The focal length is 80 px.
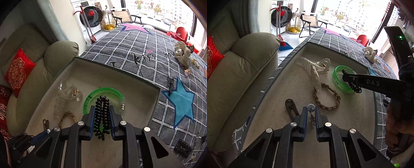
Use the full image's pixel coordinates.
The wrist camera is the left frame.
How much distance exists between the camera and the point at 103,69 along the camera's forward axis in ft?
0.524

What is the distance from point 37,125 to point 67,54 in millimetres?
389

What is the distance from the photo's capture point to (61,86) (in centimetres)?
15.9

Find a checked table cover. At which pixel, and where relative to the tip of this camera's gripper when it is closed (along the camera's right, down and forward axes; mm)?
[129, 54], offset (80, -134, 75)

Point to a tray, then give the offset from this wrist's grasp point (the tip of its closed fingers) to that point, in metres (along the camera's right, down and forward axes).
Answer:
(129, 76), offset (0.049, -0.058, 0.005)

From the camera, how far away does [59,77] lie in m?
0.179

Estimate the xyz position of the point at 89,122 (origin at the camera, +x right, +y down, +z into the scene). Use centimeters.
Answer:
(-1.3, 3.8, 8.2)

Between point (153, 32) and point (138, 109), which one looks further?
point (153, 32)

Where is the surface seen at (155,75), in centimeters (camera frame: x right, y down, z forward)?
(13.1, -3.2, 15.8)

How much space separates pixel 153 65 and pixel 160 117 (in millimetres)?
131

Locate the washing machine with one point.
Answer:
(90,17)

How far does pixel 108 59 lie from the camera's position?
0.209 metres

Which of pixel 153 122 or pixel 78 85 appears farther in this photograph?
pixel 78 85

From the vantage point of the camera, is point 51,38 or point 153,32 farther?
point 51,38

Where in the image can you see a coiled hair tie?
(101,116)

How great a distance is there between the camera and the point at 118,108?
130mm

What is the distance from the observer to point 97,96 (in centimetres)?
14.8

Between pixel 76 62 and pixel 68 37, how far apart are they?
0.811 m

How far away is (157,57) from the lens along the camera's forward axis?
18.3 centimetres

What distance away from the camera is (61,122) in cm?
14.2

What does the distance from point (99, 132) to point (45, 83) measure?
0.438 m
